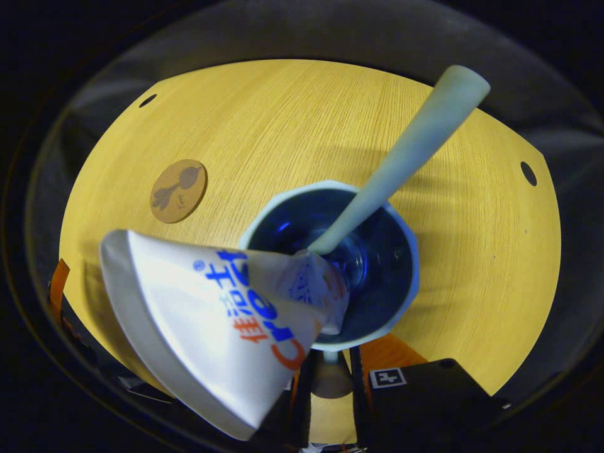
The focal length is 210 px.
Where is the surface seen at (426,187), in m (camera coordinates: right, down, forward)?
(0.132, -0.050, 0.185)

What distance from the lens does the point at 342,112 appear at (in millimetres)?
220

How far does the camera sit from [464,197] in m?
0.178

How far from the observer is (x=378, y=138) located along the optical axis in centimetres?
20.6

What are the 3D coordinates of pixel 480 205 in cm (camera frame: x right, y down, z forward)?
(21.4, -3.2, 17.4)

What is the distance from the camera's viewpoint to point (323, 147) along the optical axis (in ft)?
0.681

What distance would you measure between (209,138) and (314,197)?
0.217 meters

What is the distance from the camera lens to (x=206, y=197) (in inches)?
7.87

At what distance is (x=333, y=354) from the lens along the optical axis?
0.072m

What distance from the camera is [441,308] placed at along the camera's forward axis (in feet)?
0.497

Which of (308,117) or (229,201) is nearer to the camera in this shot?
(229,201)

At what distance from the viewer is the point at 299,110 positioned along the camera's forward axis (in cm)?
22.4

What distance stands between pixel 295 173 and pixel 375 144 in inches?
3.97

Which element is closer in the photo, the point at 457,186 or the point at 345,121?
the point at 457,186

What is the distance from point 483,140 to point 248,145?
1.170 ft

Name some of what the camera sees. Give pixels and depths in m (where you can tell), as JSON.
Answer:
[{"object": "yellow wooden table", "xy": [482, 252], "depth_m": 0.160}, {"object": "cup", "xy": [331, 264]}, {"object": "white toothpaste tube", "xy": [210, 314]}, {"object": "pale toothbrush", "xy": [406, 151]}]

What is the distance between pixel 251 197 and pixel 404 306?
0.171 m
